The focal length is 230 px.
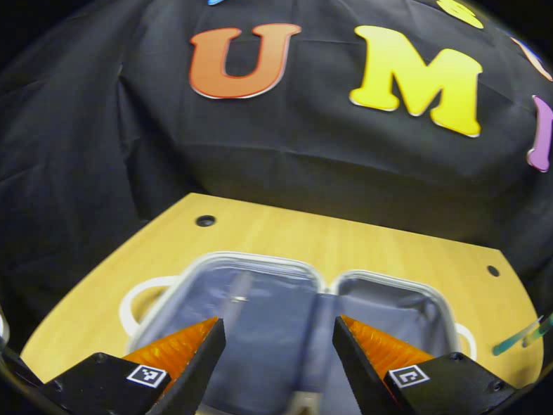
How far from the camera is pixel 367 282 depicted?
32.0cm

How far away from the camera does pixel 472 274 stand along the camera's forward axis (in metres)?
0.388

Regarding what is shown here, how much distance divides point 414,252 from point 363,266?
0.177m

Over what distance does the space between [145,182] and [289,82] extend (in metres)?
0.560

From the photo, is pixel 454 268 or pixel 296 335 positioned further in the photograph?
pixel 454 268

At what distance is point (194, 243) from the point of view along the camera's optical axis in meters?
0.449

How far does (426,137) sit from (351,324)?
0.506 meters

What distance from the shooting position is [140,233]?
1.495ft

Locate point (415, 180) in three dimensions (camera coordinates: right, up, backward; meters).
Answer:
(0.345, 0.085, -0.476)

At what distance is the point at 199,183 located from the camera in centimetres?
63.8

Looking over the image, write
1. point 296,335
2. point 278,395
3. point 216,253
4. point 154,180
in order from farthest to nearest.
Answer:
point 154,180, point 216,253, point 296,335, point 278,395

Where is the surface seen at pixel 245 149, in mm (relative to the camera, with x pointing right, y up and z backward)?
(-80, 170, -552)

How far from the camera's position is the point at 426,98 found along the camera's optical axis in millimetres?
367

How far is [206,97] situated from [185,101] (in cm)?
6.7

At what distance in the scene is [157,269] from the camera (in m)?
0.362

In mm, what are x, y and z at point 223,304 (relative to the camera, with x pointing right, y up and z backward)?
(-72, -142, -261)

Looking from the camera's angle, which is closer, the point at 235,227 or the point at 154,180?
the point at 235,227

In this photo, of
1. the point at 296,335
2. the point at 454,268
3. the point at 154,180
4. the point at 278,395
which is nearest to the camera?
the point at 278,395

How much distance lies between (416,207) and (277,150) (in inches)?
15.77

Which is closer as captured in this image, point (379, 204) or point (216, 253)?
point (216, 253)

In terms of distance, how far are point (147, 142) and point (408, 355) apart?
778 millimetres

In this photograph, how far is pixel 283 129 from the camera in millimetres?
504

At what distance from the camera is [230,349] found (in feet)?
0.669
